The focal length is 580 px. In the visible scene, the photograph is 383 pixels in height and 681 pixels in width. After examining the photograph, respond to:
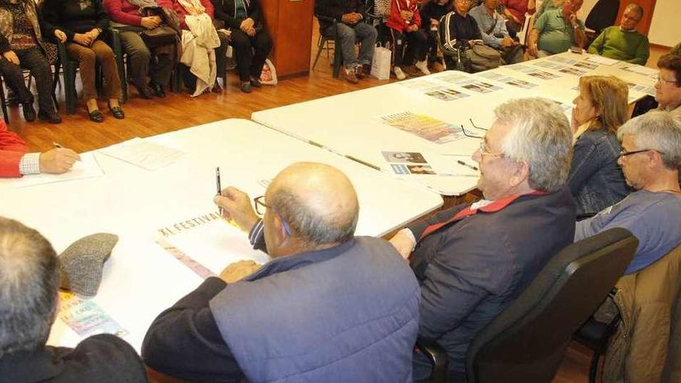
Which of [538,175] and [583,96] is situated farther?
[583,96]

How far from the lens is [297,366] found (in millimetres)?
1154

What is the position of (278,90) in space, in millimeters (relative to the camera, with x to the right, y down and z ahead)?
(-658, -1080, 6207)

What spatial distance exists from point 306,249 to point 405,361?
333 millimetres

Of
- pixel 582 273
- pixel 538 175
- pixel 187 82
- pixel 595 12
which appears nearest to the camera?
pixel 582 273

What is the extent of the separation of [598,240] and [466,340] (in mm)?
484

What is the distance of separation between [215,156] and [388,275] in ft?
4.64

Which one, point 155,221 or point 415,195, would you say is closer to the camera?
point 155,221

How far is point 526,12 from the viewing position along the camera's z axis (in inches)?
325

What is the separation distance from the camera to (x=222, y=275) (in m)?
1.62

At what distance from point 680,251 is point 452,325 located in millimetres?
871

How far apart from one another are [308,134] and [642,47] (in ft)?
15.8

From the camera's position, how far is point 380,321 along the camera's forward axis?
1245 millimetres

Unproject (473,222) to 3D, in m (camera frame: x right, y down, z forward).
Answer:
(0.38, 0.09, 1.69)

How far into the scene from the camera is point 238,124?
9.61 feet

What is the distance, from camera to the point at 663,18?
33.7 ft

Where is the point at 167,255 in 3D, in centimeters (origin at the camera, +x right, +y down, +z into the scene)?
(-52, 19, 176)

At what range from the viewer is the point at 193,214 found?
2.01 meters

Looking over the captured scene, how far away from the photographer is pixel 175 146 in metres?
2.55

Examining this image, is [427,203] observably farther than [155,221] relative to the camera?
Yes

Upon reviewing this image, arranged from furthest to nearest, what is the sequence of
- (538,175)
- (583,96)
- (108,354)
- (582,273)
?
(583,96) > (538,175) > (582,273) > (108,354)

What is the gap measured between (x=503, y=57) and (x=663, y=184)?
4.90 metres

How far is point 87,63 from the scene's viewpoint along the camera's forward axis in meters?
4.70
